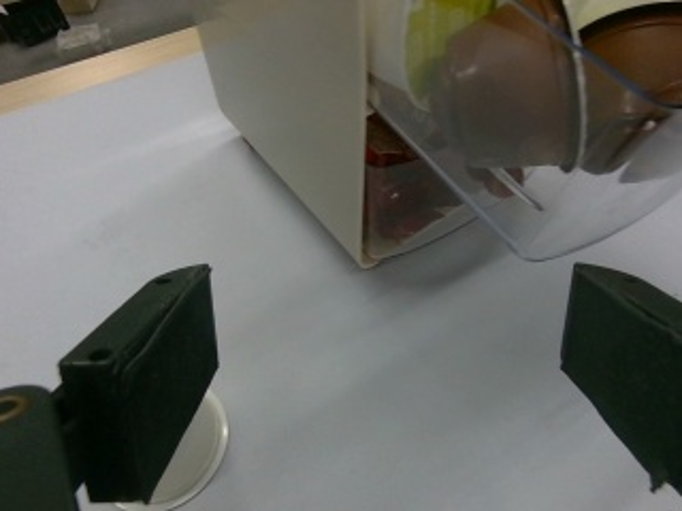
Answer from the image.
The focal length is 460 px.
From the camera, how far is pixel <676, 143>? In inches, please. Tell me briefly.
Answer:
About 3.7 inches from the camera.
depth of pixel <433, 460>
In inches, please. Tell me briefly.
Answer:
7.2 inches from the camera.
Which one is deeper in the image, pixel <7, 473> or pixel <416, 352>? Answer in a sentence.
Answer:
Pixel <416, 352> is the more distant one.
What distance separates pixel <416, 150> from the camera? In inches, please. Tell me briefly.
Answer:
Close to 5.7 inches.
